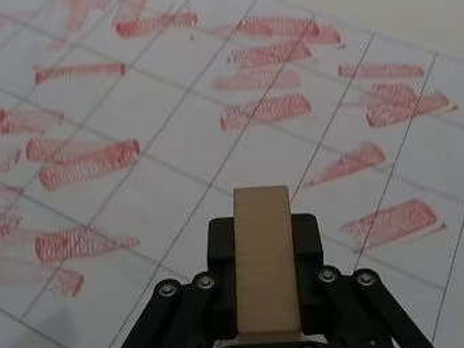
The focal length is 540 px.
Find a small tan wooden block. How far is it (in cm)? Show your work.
Position in the image: (264, 217)
Opposite edges: (261, 188), (269, 332)
Apparent size = √((269 − 261)² + (332 − 188)²) = 144 px
Physical size ≈ 4.2 cm
Depth = focal length × physical size ÷ apparent size = 540 × 4.2 ÷ 144 = 15.8 cm
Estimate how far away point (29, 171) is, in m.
0.249
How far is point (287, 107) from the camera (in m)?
0.261
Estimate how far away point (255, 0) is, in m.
0.303
